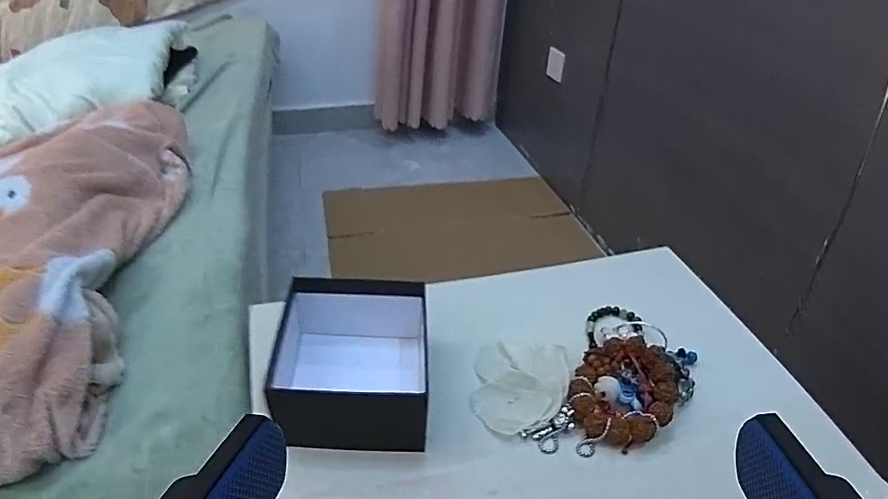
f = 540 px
Before I pick it up, is the white cloth located at (x=525, y=381) wider than 4.6 cm? Answer: Yes
What's farther from the viewpoint: the black box located at (x=350, y=393) or the green sheet located at (x=175, y=338)? Tell me briefly. Answer: Probably the green sheet.
What distance separates the white cloth located at (x=525, y=381) from the camera? Tell me briefly. Answer: Close to 40.5 cm.
how far away is the black box located at (x=350, y=393) from the white cloth located at (x=525, y=381)
Tell me briefly. Answer: Around 14.7 cm.
